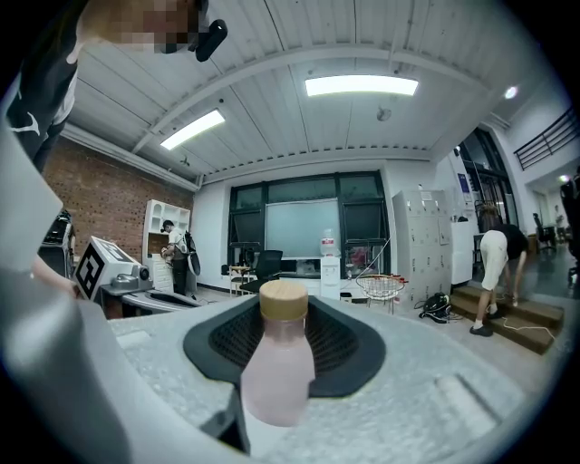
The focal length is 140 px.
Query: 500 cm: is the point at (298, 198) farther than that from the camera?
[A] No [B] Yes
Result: [A] No
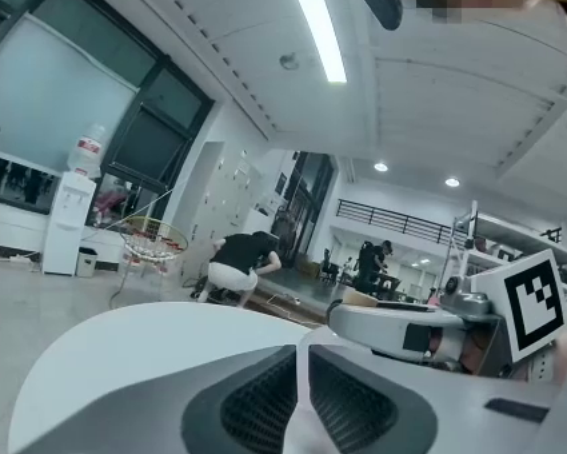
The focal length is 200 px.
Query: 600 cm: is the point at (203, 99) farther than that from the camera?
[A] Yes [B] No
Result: [B] No
